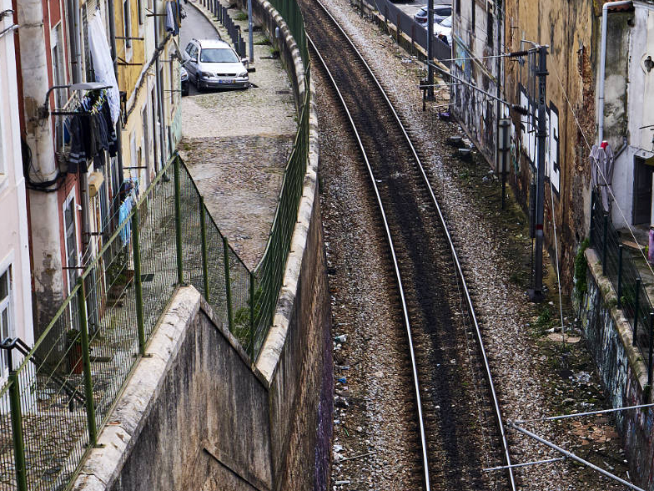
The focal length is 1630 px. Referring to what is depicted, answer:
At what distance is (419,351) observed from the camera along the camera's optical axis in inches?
1457

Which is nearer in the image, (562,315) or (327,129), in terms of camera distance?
(562,315)

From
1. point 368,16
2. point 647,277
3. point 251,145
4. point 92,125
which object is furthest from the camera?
point 368,16

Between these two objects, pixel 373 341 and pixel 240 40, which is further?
pixel 240 40

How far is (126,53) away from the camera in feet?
121

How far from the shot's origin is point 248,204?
37930 millimetres

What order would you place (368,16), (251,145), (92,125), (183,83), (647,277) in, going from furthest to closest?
(368,16), (183,83), (251,145), (647,277), (92,125)

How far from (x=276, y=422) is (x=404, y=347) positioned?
14157 mm

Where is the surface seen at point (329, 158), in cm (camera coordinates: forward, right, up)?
(5155, 8, 274)

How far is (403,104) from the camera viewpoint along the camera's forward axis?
58124 mm

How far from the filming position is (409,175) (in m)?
49.9

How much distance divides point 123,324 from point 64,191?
13.9m

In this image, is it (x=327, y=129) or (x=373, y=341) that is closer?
(x=373, y=341)

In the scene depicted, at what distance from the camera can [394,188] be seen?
4875 cm

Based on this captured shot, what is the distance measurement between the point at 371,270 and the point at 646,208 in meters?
7.81

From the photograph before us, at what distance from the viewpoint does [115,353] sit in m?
15.2

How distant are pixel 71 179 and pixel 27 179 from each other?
2280mm

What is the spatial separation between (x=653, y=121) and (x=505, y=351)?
246 inches

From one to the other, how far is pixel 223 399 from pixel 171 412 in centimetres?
322

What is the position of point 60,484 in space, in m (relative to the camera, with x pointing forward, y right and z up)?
(12.93, -2.08, -1.88)

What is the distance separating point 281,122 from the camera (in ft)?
157

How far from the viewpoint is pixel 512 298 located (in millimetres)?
40391

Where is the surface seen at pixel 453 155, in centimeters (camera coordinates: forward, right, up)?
(5229, 406, 288)
